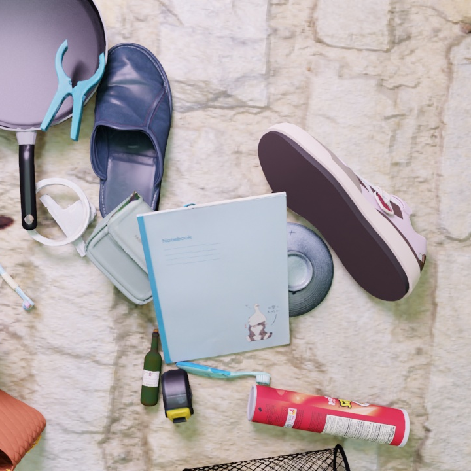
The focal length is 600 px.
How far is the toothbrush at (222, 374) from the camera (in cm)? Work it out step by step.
Edge pixels: (175, 365), (270, 379)
Physical size across the line of sight: about 13.5 cm
Size in pixels = sqrt((270 - 175)^2 + (379 - 365)^2) = 96 px
Distance = focal length * physical size / size in pixels = 600 * 13.5 / 96 = 84.4 cm
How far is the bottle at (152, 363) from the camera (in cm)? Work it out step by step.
Edge pixels: (156, 329), (148, 406)
Physical size across the line of sight: about 10.9 cm
Size in pixels = sqrt((156 - 148)^2 + (406 - 329)^2) = 77 px
Distance = focal length * physical size / size in pixels = 600 * 10.9 / 77 = 84.9 cm
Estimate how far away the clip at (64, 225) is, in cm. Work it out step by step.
Edge pixels: (42, 195), (85, 254)
Physical size across the line of sight: about 10.1 cm
Size in pixels = sqrt((85 - 42)^2 + (254 - 195)^2) = 73 px
Distance = focal length * physical size / size in pixels = 600 * 10.1 / 73 = 83.0 cm
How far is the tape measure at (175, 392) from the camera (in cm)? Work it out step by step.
Edge pixels: (173, 369), (180, 422)
Physical size across the line of sight: about 7.3 cm
Size in pixels = sqrt((180 - 173)^2 + (422 - 369)^2) = 53 px
Distance = focal length * physical size / size in pixels = 600 * 7.3 / 53 = 82.6 cm
